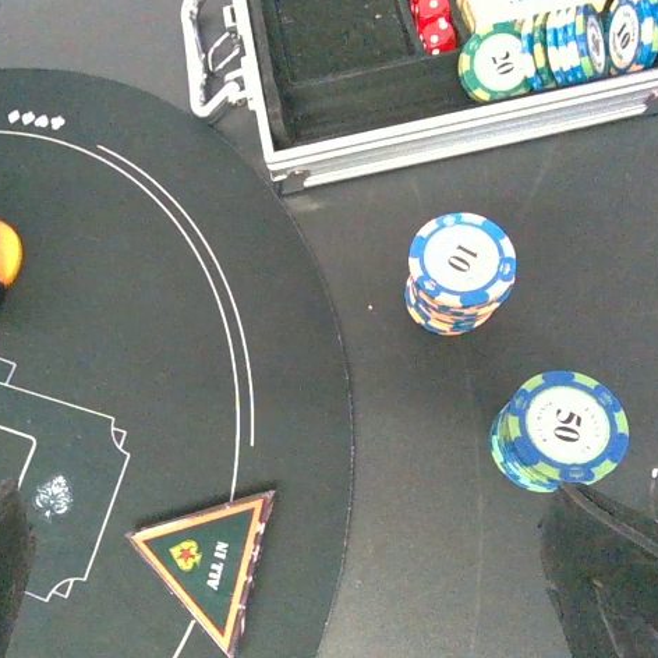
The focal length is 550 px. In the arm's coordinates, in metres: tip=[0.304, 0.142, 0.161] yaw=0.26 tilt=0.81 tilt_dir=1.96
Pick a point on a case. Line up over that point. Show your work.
Case: at (338, 80)
Going straight down, the gripper lands at: (332, 521)
Offset right in the image: about 0.014 m
Offset up in the image: about 0.221 m
Image right, in the arm's axes = (cos(yaw), sin(yaw)) = (cos(0.26), sin(0.26)) = (0.966, 0.257)
Image up, in the arm's axes = (-sin(yaw), cos(yaw)) = (-0.257, 0.966)
Move = offset right * image right + offset up * image up = 0.014 * (0.966, 0.257) + 0.221 * (-0.257, 0.966) = (-0.043, 0.217) m
Goal = tip + move = (0.304, 0.142) + (-0.043, 0.217) = (0.261, 0.359) m
Distance to move = sqrt((-0.043)^2 + 0.217^2) = 0.221 m
Lined up before moving (within 0.02 m)? 0.221 >= 0.02, so no
